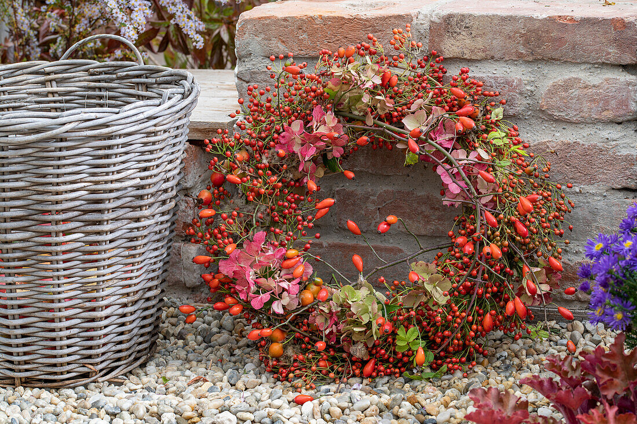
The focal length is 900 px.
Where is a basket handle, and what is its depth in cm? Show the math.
Pixel: (103, 36)
Endpoints: (70, 46), (136, 47)
Apparent size = sqrt((136 - 70)^2 + (47 - 46)^2) = 66 px
Actual size: about 8.6 cm
Distance from the camera = focal length * actual size / apparent size = 900 * 8.6 / 66 = 117.3 cm
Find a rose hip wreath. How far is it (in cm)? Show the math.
Pixel: (288, 209)
Endpoints: (199, 194), (566, 241)
Apparent size = sqrt((566 - 199)^2 + (241 - 194)^2) = 370 px
Actual size: about 46.7 cm
Distance from the camera = focal length * actual size / apparent size = 900 * 46.7 / 370 = 113.6 cm
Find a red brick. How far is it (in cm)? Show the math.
Pixel: (397, 204)
Endpoints: (335, 204), (453, 215)
Apparent size = sqrt((453 - 335)^2 + (215 - 204)^2) = 119 px
Actual size: about 16.9 cm
Distance from the camera = focal length * actual size / apparent size = 900 * 16.9 / 119 = 127.8 cm
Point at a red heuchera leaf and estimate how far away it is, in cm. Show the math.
Pixel: (560, 396)
Endpoints: (524, 378), (580, 406)
Apparent size = sqrt((580 - 524)^2 + (406 - 378)^2) = 63 px
Actual size: about 6.3 cm
Distance from the camera = focal length * actual size / apparent size = 900 * 6.3 / 63 = 90.0 cm
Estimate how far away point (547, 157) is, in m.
1.189
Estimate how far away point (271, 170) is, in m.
1.164
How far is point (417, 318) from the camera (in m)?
1.127
